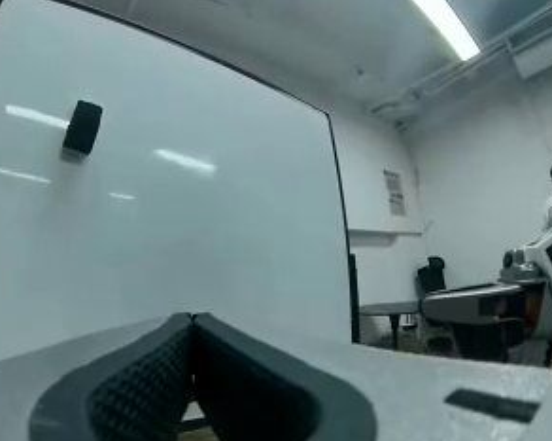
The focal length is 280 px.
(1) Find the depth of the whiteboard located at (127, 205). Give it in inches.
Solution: 19.6
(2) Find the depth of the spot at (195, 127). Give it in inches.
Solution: 24.8
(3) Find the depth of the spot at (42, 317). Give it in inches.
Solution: 14.6
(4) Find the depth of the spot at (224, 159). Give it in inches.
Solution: 26.6
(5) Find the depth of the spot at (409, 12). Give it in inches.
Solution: 99.8
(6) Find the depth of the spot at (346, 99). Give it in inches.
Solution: 140.1
